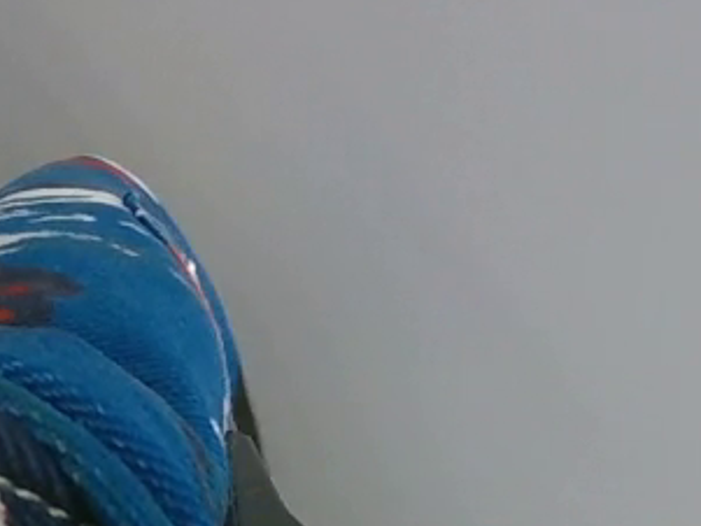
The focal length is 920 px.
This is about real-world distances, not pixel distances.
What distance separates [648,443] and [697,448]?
0.049 feet

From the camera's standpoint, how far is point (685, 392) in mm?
312

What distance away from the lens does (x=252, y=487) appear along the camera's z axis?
4.47 inches

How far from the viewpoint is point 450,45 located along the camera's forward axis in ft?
1.025

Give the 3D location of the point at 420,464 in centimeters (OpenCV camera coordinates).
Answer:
(2.7, 7.9, 36.1)

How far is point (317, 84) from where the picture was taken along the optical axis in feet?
1.099

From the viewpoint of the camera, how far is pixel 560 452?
1.101 feet

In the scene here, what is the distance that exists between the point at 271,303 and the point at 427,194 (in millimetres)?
81

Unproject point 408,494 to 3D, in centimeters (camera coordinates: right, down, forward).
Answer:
(2.3, 9.3, 36.7)

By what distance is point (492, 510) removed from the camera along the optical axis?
353 mm

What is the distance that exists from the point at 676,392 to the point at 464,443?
0.253 ft

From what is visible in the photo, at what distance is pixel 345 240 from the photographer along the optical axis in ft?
1.143

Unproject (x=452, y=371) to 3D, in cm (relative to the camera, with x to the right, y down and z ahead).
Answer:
(3.7, 4.0, 34.4)

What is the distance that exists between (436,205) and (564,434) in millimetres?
92

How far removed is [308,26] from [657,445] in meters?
0.187

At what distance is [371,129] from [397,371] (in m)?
0.092

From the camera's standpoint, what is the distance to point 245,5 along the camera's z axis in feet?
1.111

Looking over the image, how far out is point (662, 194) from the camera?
299 millimetres
